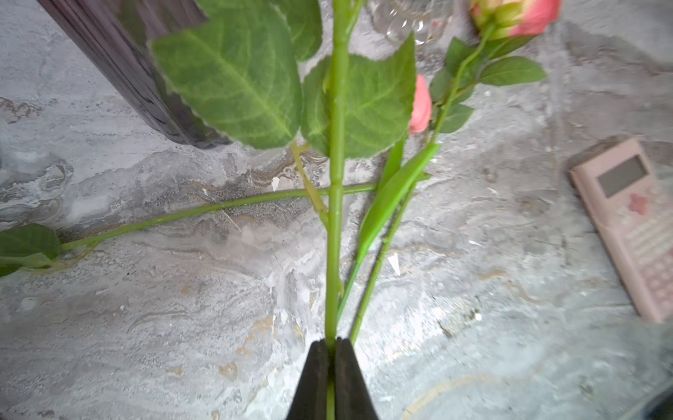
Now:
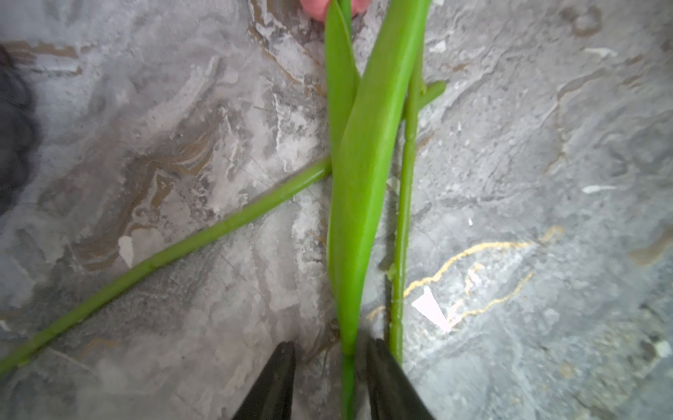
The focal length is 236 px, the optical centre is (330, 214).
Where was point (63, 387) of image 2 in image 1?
[222, 231]
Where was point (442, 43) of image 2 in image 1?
[435, 159]
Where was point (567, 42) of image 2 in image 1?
[482, 181]
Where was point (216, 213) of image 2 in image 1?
[320, 185]
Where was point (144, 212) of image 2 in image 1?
[289, 171]
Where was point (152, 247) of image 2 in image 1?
[287, 187]
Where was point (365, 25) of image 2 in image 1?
[408, 138]
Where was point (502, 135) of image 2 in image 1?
[445, 206]
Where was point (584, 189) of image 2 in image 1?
[469, 241]
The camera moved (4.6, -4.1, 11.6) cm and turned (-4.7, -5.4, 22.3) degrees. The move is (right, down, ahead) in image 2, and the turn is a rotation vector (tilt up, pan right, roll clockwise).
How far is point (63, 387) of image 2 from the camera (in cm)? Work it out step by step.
Same point in image 1: (222, 231)
Lens distortion: small, but non-square pixels can throw off triangulation
Depth by eye: about 9.8 cm
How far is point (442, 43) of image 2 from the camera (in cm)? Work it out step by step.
Same point in image 1: (435, 159)
Lens distortion: small, but non-square pixels can throw off triangulation
Depth by eye: about 9.9 cm
